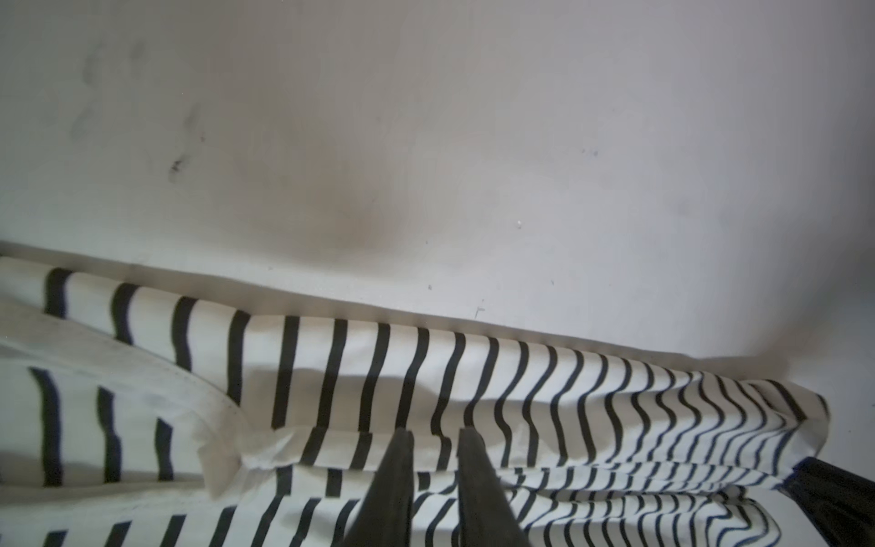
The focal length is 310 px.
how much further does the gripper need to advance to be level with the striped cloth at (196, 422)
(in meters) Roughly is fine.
0.03 meters
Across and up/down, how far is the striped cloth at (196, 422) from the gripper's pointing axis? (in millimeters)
101 millimeters left and 24 millimeters down
